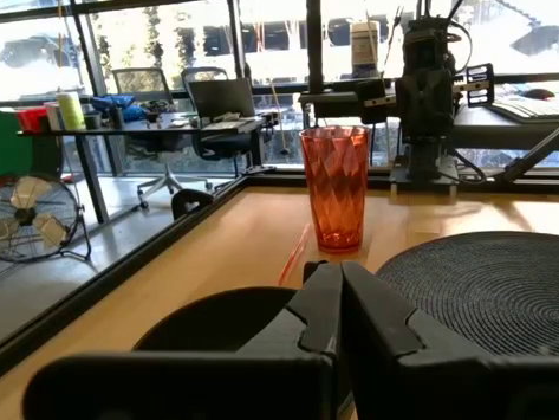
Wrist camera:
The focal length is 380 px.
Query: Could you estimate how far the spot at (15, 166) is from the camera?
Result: About 268.1 cm.
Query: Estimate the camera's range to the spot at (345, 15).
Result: About 246.1 cm.
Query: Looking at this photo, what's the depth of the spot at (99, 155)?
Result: About 357.6 cm.
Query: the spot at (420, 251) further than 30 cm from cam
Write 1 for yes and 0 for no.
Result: 1
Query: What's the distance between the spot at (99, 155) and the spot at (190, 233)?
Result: About 334.7 cm.
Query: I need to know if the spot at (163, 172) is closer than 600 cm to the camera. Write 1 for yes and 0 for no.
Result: 1
